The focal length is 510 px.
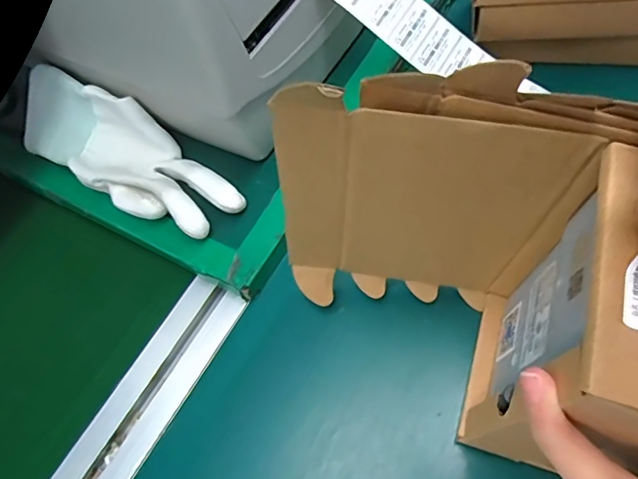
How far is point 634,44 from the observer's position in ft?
1.058

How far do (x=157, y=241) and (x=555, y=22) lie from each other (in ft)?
0.909

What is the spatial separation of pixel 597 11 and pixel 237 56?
21.3 centimetres

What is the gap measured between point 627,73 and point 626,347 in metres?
0.286

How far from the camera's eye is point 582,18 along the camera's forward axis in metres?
0.308

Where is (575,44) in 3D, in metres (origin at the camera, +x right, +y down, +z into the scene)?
(0.164, -0.125, 0.330)

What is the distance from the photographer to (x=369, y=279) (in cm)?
28.2

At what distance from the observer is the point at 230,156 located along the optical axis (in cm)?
33.6

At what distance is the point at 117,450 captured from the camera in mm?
281

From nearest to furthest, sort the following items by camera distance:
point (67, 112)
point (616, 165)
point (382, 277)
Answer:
point (616, 165) < point (382, 277) < point (67, 112)

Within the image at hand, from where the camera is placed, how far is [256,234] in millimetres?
297

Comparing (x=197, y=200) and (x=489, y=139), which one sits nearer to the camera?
(x=489, y=139)

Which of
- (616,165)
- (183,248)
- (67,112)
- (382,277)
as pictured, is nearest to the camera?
(616,165)

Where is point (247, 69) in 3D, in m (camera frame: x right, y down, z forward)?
(-0.038, -0.090, 0.271)

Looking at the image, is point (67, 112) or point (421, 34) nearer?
point (421, 34)

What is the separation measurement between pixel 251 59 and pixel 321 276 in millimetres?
122

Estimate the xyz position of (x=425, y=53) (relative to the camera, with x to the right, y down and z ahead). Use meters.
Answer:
(0.064, -0.111, 0.308)

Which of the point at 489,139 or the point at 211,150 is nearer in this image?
the point at 489,139

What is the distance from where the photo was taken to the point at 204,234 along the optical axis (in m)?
0.303

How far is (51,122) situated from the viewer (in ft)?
1.133

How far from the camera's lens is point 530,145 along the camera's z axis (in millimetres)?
164

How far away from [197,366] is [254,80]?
0.540 feet

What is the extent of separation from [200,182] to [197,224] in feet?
0.092
